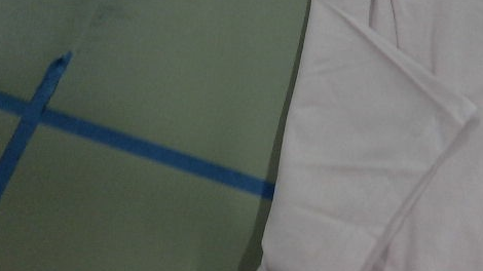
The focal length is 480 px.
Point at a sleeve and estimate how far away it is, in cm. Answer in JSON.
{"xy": [373, 122], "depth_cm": 30.5}
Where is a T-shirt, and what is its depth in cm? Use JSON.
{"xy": [433, 245], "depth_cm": 28.2}
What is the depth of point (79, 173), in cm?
27.3
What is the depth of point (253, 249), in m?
0.270
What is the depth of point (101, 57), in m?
0.298
